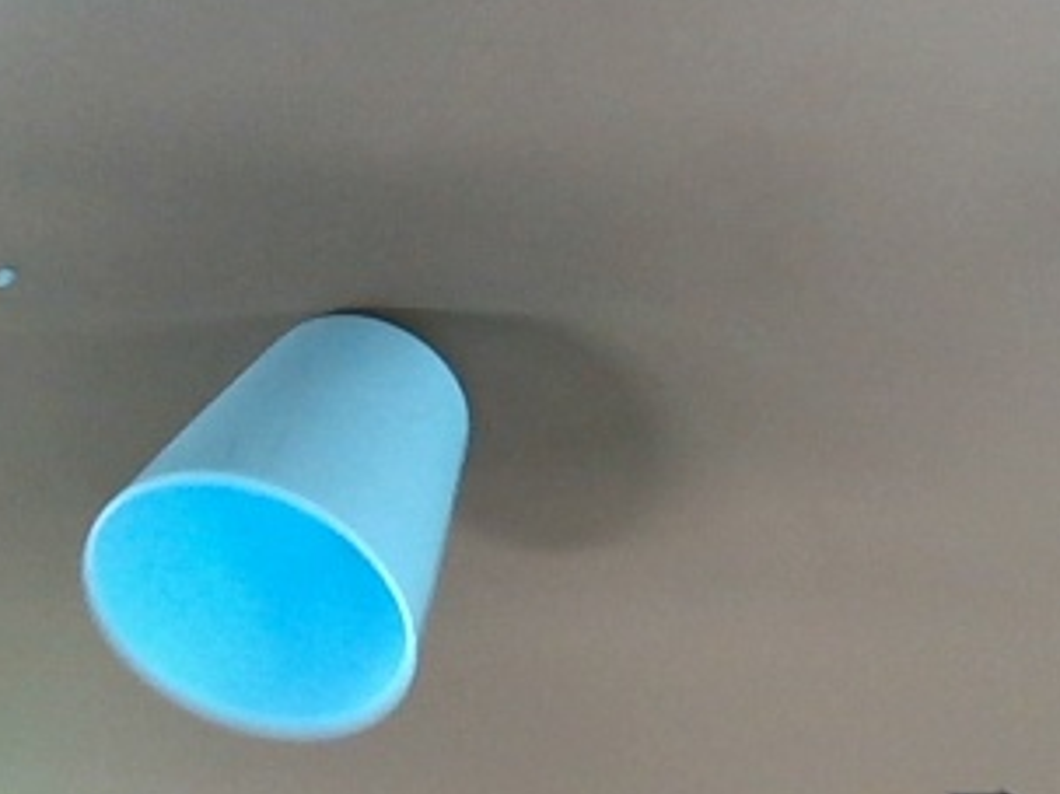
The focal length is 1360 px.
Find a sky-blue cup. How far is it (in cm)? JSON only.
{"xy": [267, 561], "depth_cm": 31.5}
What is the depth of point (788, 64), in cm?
29.8
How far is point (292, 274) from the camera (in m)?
0.35
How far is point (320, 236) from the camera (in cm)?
34.2
